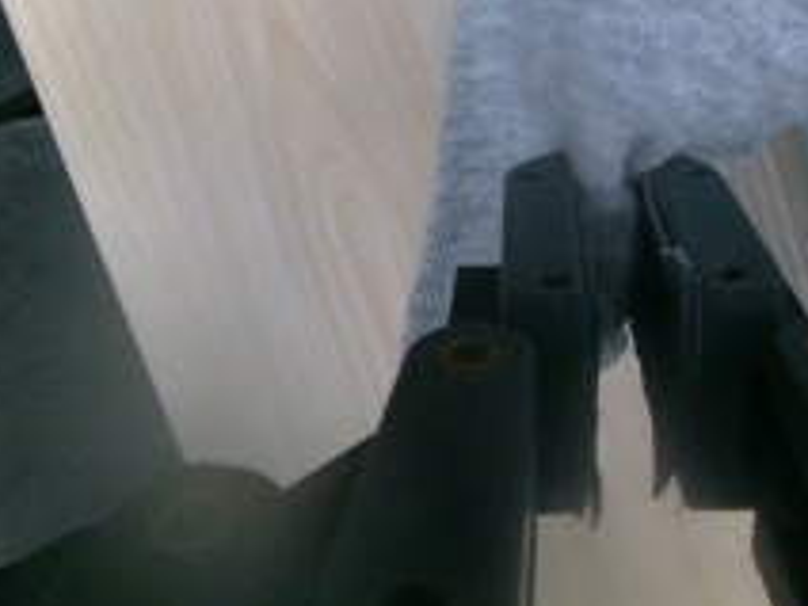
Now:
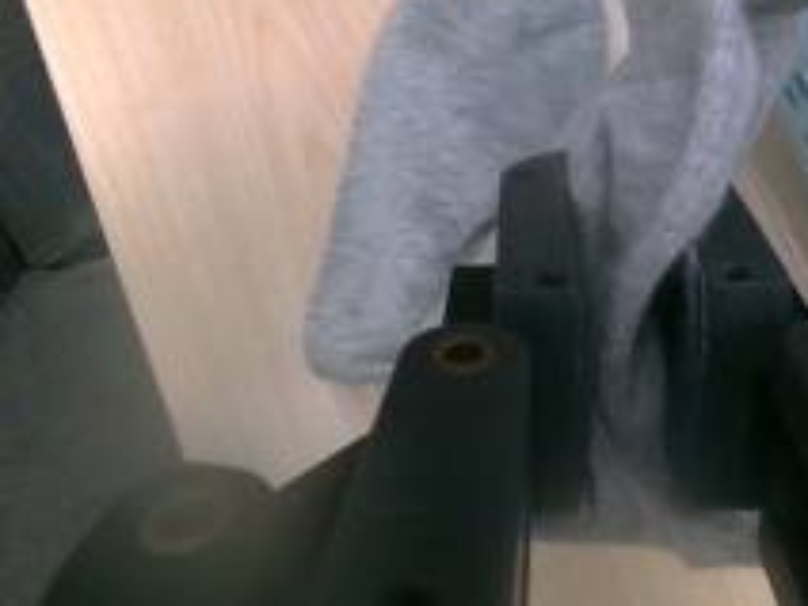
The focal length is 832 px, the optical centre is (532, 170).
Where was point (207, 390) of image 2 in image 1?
[161, 279]
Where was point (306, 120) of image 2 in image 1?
[269, 0]
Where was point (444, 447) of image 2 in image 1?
on the gripper
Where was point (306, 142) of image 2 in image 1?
[268, 25]
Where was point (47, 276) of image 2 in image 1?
out of view
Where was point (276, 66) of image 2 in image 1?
out of view
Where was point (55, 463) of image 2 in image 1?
out of view
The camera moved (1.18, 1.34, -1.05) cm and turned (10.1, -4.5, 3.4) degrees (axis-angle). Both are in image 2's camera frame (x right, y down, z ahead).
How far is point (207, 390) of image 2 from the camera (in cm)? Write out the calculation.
Match in image 1: (161, 279)
Lens distortion: small
With the camera's turn undone = (161, 279) rotated by (-10.1, 4.5, -3.4) degrees = (235, 448)
Shift in y = 448 - 390 = 58 px
Pixels from centre = 448 - 170 = 278 px
Depth = (focal length · move down - pixels from centre · move ahead) / shift = (832 · 1.34 - 278 · (-1.05)) / 58 = (1114.88 - (-291.9)) / 58 = 1406.78 / 58 = 24.3 cm
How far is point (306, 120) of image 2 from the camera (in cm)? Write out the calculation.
Match in image 1: (269, 0)
Lens distortion: small
With the camera's turn undone = (269, 0) rotated by (-10.1, 4.5, -3.4) degrees = (339, 164)
Shift in y = 164 - 120 = 44 px
Pixels from centre = 164 - 170 = -6 px
Depth = (focal length · move down - pixels from centre · move ahead) / shift = (832 · 1.34 - (-6) · (-1.05)) / 44 = (1114.88 - 6.3) / 44 = 1108.58 / 44 = 25.2 cm
